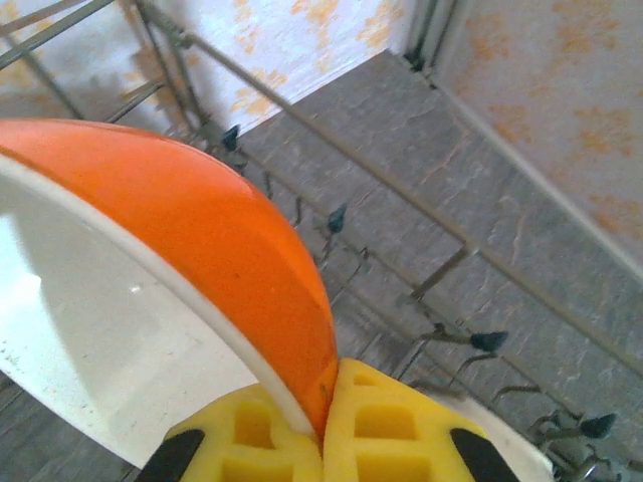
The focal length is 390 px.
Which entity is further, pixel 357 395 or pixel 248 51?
pixel 248 51

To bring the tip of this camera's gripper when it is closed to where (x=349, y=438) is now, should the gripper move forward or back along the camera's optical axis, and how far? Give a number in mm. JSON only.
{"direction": "back", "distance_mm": 32}

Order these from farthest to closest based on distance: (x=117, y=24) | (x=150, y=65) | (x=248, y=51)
(x=248, y=51) > (x=150, y=65) > (x=117, y=24)

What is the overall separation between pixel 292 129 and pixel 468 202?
7.00 inches

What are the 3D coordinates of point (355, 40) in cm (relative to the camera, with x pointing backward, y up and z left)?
(-37.7, 19.0, -2.9)

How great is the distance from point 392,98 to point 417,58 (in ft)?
0.27

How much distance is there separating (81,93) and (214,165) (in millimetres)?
221

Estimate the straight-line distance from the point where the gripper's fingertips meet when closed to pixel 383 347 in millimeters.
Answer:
222

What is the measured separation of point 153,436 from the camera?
0.422 ft

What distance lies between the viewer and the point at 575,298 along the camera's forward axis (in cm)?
32.7

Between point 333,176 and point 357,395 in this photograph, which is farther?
point 333,176

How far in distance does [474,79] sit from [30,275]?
44.3 cm

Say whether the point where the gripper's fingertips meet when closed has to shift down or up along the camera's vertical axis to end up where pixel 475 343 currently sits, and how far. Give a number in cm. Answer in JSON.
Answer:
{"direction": "down", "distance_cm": 2.0}

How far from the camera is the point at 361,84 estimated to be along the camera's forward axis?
40.1 cm

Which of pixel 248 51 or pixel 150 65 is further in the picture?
pixel 248 51

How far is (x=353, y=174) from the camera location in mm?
361

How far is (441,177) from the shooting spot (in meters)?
0.36

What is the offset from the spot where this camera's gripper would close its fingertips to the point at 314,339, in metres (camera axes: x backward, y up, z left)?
(0.019, 0.016, 0.002)

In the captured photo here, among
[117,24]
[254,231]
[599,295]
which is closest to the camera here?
[254,231]

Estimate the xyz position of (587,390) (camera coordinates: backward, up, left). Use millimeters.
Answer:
(-300, -118, -202)

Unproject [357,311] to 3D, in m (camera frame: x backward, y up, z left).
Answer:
(-0.314, -0.059, -0.025)

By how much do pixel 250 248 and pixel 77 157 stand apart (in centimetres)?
3.0

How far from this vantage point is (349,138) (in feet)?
1.23

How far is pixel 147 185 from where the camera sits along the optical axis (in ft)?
0.20

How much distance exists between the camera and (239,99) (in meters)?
0.34

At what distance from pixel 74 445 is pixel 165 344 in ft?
0.69

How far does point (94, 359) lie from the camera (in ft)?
0.43
